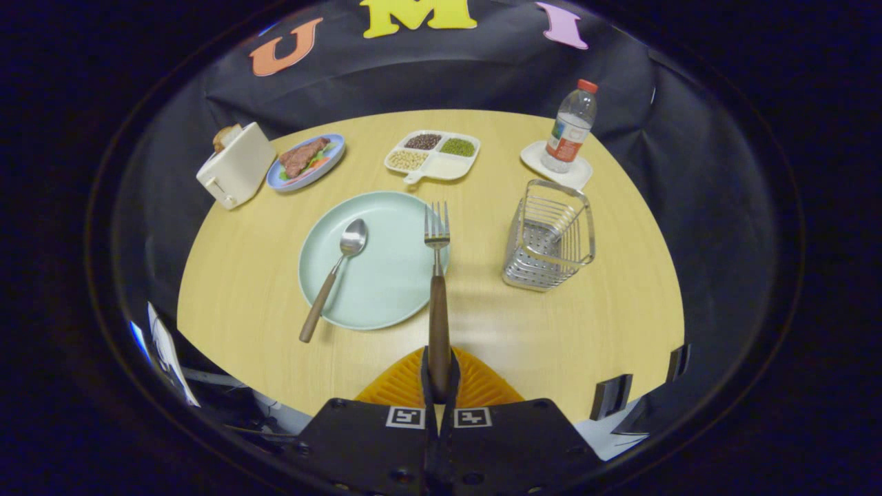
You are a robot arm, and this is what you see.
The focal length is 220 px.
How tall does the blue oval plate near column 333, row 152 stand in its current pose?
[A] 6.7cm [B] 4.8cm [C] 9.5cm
[A] 6.7cm

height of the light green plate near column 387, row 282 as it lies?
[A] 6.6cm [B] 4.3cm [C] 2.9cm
[C] 2.9cm

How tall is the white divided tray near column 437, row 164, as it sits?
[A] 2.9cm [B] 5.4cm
[A] 2.9cm

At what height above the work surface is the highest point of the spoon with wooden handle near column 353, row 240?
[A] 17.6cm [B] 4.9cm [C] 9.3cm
[B] 4.9cm

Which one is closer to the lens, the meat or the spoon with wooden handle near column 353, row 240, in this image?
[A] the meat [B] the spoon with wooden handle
[B] the spoon with wooden handle

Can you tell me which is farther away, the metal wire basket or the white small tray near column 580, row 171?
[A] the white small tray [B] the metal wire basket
[A] the white small tray

